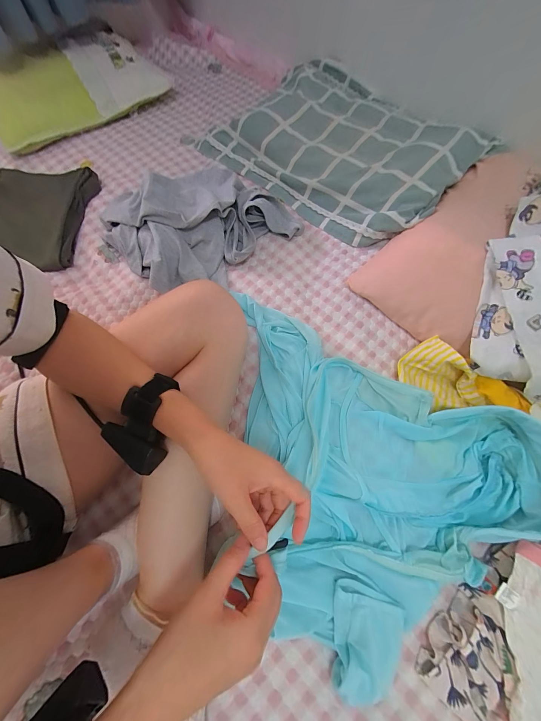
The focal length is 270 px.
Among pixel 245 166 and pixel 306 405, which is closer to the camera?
pixel 306 405

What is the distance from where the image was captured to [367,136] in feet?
1.74

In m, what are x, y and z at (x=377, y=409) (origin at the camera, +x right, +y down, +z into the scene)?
(0.154, 0.070, 0.390)

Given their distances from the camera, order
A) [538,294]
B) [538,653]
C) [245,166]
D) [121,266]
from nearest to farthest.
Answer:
1. [538,653]
2. [538,294]
3. [121,266]
4. [245,166]

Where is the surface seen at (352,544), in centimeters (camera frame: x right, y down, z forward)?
(9.9, 22.2, 32.6)

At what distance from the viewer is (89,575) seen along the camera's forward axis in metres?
0.26

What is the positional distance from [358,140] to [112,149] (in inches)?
21.41

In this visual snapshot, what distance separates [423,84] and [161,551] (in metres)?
1.00

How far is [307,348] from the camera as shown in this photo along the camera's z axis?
42.1 cm

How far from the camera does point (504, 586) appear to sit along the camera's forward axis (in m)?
0.30

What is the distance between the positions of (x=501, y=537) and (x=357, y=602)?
18.2 cm

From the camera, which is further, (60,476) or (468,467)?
(468,467)

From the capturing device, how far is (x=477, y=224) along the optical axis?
16.90 inches

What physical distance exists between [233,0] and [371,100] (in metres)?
0.33

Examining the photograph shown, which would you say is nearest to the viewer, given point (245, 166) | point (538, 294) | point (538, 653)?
point (538, 653)

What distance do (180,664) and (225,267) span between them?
0.48m

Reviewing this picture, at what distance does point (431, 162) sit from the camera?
48.1 cm

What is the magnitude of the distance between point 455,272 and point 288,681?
21.99 inches

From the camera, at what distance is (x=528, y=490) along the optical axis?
344 millimetres

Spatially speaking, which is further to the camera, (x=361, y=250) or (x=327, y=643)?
(x=361, y=250)

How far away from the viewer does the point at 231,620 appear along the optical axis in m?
0.20

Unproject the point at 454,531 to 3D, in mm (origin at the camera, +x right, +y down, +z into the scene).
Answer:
(223, 208, 329)

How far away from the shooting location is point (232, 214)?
493 mm
